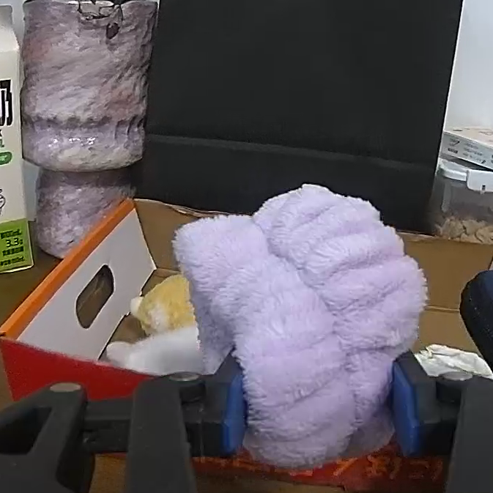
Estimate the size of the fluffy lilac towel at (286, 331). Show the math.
Real size ≈ 6.6 cm
Endpoints: (201, 353), (426, 296)
Apparent size = √((426 − 201)² + (353 − 296)²) = 232 px
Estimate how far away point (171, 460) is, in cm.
7.2
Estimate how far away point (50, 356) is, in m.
0.24
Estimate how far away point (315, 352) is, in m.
0.13
